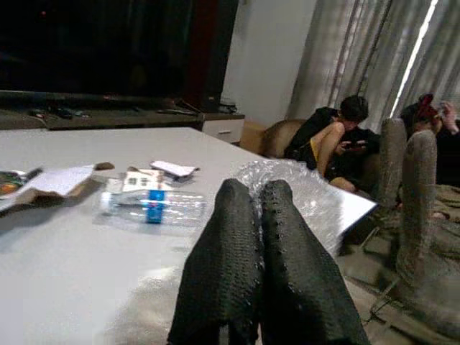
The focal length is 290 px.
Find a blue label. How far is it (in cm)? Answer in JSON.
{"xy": [155, 205], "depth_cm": 42.2}
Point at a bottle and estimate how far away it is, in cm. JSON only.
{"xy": [177, 208], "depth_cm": 44.1}
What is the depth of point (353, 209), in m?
0.646
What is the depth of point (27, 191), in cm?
35.3
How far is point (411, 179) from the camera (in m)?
0.845
